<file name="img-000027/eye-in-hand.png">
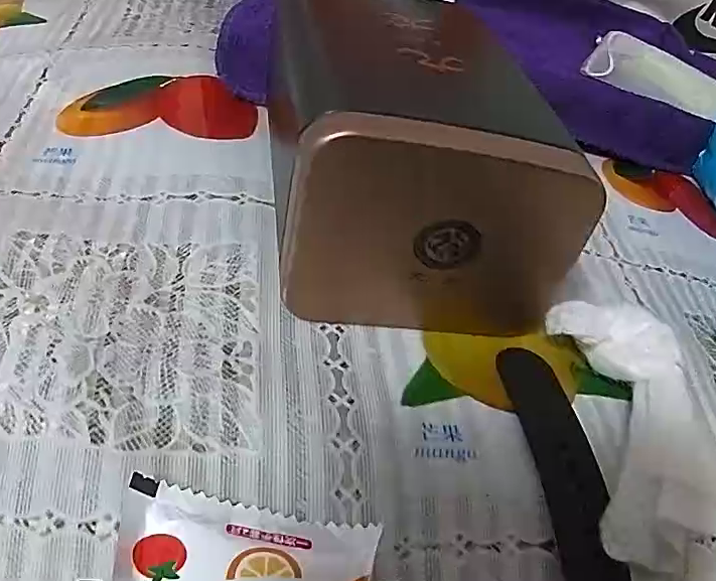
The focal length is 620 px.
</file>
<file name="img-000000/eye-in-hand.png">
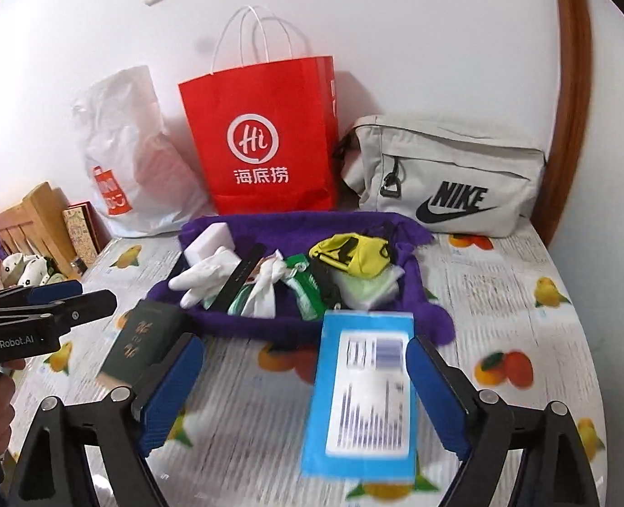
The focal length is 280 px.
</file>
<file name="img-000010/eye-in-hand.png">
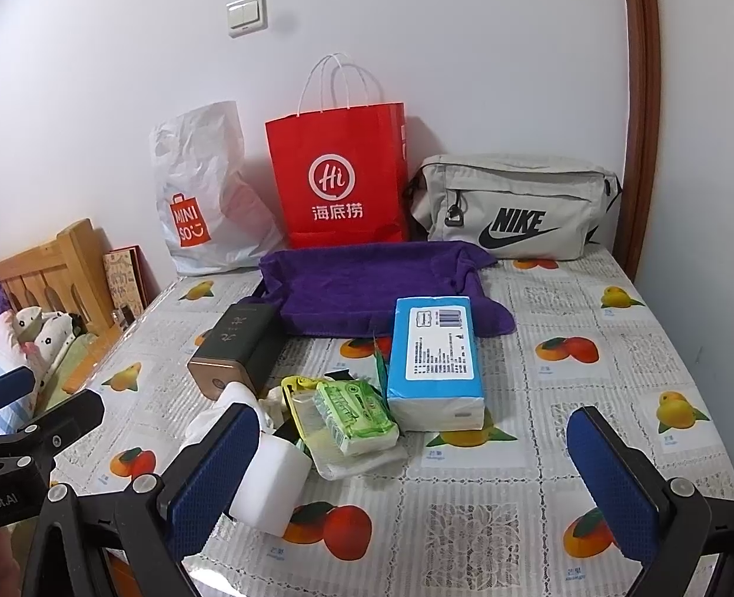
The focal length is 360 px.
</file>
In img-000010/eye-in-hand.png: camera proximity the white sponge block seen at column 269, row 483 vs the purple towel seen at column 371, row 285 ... white sponge block
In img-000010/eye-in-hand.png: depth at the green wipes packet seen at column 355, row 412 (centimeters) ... 30.0
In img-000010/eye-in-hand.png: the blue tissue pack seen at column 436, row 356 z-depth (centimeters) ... 35.0
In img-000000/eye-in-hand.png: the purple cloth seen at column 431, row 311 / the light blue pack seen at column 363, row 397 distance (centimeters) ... 13.9
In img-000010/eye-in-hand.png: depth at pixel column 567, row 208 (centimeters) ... 54.4
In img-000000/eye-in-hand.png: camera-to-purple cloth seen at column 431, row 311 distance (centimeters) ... 29.1
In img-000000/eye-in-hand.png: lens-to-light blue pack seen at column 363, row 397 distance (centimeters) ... 20.1
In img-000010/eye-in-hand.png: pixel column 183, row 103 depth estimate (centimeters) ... 68.5
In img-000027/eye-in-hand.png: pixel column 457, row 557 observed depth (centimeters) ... 13.4
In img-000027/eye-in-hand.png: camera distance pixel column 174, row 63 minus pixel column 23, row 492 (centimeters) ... 15.6
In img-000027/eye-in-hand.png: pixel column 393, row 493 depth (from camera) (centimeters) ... 14.1
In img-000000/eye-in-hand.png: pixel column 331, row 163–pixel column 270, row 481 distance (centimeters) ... 43.2
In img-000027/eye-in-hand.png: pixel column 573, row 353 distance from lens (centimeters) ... 19.2
